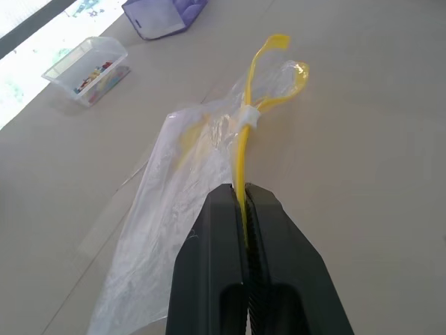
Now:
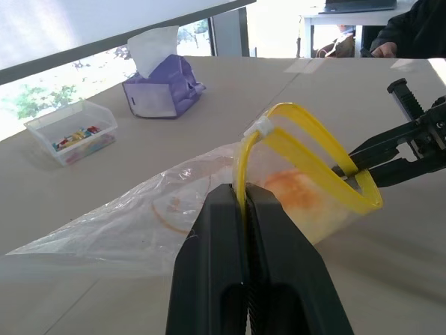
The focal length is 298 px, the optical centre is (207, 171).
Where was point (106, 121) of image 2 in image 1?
[117, 53]
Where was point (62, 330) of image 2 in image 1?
[113, 244]
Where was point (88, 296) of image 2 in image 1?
[129, 213]
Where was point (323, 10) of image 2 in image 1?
out of view
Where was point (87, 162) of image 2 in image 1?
[108, 97]
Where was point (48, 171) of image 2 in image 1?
[76, 116]
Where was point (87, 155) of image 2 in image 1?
[107, 91]
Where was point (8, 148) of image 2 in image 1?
[39, 104]
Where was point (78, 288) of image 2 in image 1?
[120, 209]
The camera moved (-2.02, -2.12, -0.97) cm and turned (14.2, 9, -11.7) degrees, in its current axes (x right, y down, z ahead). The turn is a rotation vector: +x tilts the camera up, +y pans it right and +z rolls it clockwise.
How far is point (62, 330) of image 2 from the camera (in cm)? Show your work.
In image 1: (113, 244)
Lens distortion: small
With the camera's turn undone = (113, 244) rotated by (-14.2, -9, 11.7) degrees = (23, 307)
Shift in x = 23 - 62 = -39 px
Pixels from centre = 23 - 207 = -184 px
Depth = (focal length * move right - pixels from centre * move ahead) / shift = (298 * (-2.02) - (-184) * (-0.97)) / (-39) = (-601.96 - 178.48) / (-39) = -780.44 / (-39) = 20.0 cm
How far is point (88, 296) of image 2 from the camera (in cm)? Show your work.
In image 1: (129, 213)
Lens distortion: small
With the camera's turn undone = (129, 213) rotated by (-14.2, -9, 11.7) degrees = (53, 273)
Shift in x = 53 - 88 = -35 px
Pixels from centre = 53 - 207 = -154 px
Depth = (focal length * move right - pixels from centre * move ahead) / shift = (298 * (-2.02) - (-154) * (-0.97)) / (-35) = (-601.96 - 149.38) / (-35) = -751.34 / (-35) = 21.5 cm
